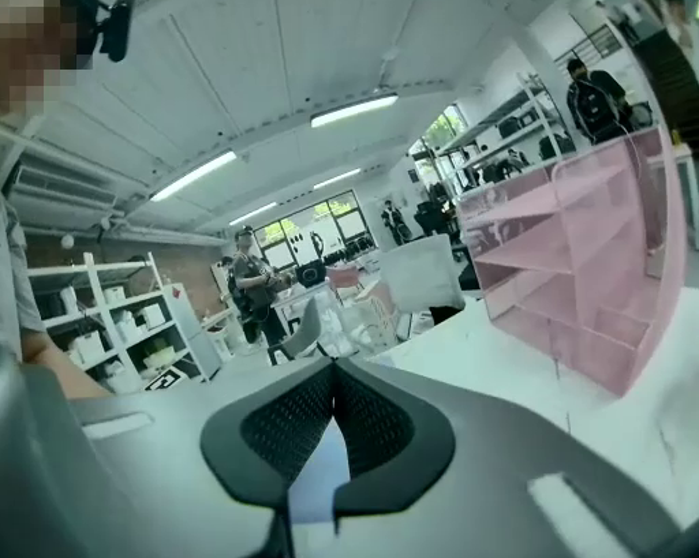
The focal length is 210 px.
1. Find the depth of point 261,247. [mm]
The camera is 4490 mm from point 261,247.
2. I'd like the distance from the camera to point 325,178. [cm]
Depth: 432.1 cm.
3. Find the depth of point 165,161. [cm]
That's 174.2 cm.
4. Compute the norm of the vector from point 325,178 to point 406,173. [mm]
I get 2039 mm.
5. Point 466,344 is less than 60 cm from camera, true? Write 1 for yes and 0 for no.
1
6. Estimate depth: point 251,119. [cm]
It's about 189.2 cm away.
